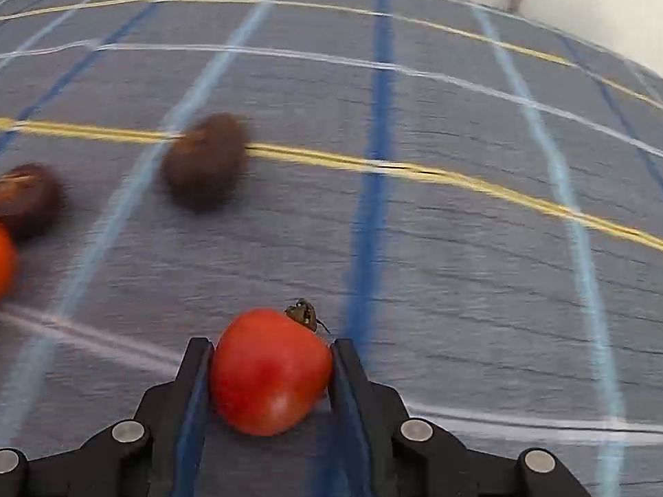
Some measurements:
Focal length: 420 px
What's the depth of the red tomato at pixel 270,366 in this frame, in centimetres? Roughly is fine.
Maybe 10 cm.
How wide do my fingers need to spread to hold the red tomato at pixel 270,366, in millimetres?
Somewhere near 29 mm.
